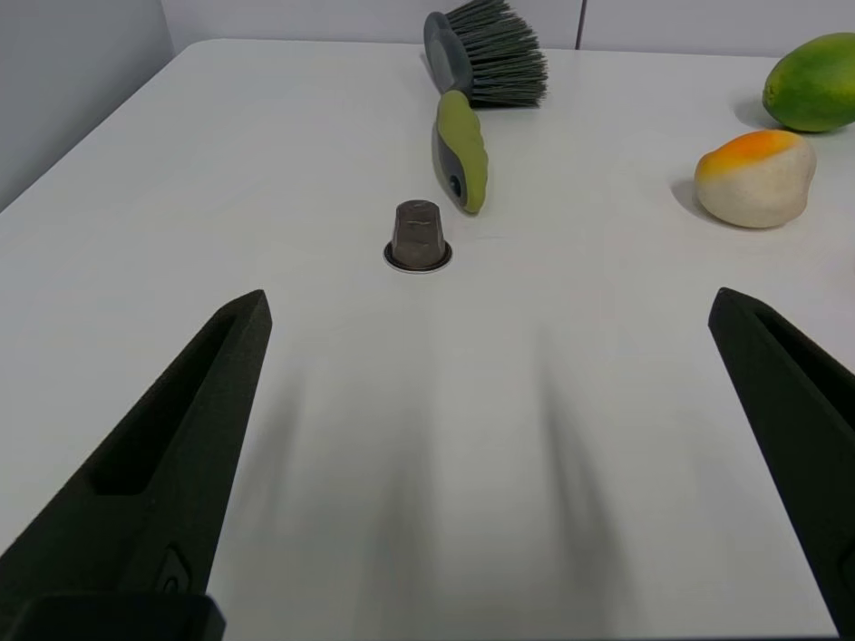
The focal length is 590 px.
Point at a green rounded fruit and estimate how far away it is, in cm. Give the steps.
Location: (830, 80)
Edges: (808, 41), (849, 122)
Apparent size = sqrt((849 - 808)^2 + (122 - 41)^2) = 91 px
Real size: about 6.5 cm
Distance = focal length * real size / apparent size = 590 * 6.5 / 91 = 42.1 cm
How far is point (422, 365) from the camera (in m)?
0.249
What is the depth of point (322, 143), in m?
0.407
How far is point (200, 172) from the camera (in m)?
0.372
